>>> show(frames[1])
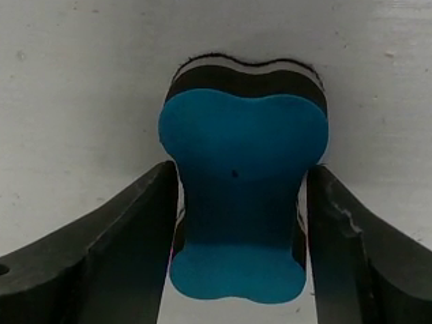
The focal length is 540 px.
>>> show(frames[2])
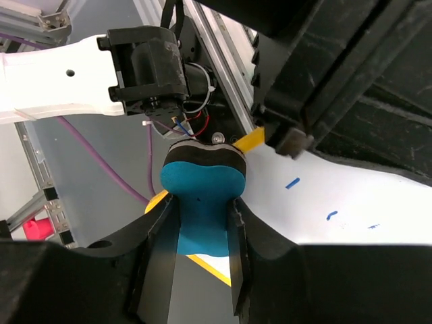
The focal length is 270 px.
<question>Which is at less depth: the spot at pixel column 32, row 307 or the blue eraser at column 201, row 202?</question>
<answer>The nearer one is the spot at pixel column 32, row 307.</answer>
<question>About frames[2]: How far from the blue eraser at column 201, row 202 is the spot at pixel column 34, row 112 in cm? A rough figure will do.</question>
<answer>Approximately 20 centimetres.</answer>
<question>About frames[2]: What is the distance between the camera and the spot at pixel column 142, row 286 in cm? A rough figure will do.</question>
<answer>Looks like 7 centimetres.</answer>
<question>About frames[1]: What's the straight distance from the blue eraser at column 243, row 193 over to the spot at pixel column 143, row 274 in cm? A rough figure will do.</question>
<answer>My estimate is 3 centimetres.</answer>
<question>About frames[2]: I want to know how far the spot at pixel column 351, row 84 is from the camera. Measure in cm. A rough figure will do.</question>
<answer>About 7 centimetres from the camera.</answer>
